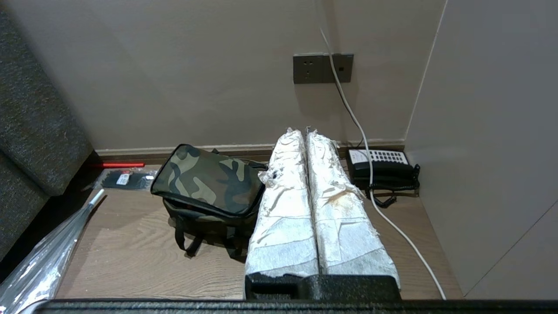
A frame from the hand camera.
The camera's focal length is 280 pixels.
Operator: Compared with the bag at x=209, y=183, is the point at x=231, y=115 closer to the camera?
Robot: no
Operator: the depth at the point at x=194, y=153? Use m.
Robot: Roughly 0.876 meters from the viewpoint.
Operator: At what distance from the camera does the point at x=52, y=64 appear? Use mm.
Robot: The depth is 846 millimeters.
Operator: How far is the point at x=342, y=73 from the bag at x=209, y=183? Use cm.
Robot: 51.5 centimeters or so.
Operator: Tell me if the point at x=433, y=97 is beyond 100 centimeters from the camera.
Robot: no
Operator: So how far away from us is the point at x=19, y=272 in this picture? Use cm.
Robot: It's about 76.8 centimeters away.
